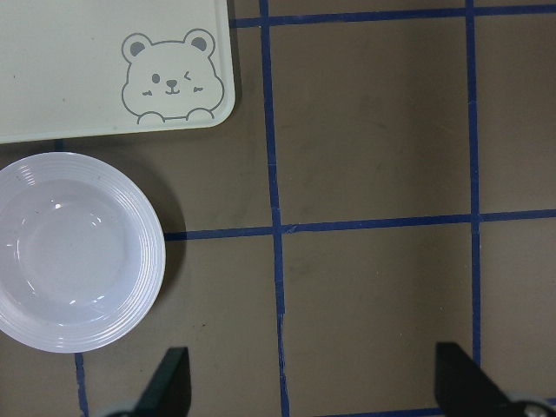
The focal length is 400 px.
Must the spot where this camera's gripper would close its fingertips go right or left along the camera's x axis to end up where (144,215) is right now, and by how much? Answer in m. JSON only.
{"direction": "left", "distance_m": 0.164}

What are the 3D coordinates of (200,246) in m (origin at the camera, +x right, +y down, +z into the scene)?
(-0.099, 0.048, 0.477)

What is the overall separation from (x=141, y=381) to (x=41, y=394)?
12.4 centimetres

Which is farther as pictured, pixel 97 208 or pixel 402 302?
pixel 402 302

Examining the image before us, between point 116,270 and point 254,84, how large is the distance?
27.0 cm

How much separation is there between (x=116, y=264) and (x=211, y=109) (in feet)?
0.697

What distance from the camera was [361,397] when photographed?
0.499 m

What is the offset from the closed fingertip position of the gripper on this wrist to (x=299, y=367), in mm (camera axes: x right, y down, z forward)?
(9, 139, 333)

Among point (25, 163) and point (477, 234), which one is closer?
point (25, 163)

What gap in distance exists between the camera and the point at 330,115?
469mm

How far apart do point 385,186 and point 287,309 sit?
18.9 cm

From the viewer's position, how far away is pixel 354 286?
1.597 ft

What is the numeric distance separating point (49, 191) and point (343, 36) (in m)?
0.377

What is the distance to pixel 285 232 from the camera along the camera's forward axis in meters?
0.479

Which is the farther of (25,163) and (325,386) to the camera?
(325,386)

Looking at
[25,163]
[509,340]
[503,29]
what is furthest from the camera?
[509,340]

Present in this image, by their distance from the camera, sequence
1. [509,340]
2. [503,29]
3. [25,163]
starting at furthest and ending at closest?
[509,340] → [503,29] → [25,163]

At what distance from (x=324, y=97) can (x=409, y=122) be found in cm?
10.5

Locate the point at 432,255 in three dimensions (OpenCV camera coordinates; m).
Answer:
(0.180, 0.061, 0.486)

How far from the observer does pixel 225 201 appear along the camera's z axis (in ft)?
1.554

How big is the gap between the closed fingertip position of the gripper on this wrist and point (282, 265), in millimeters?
323

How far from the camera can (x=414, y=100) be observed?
1.542 feet

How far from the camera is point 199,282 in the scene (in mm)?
481

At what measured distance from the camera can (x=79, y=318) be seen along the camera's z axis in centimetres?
46.3

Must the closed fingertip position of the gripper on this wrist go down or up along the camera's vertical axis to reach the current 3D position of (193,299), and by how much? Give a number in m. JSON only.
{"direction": "down", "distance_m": 0.052}

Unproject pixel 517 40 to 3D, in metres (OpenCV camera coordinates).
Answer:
(0.274, -0.194, 0.467)

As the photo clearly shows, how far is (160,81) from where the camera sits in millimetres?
458
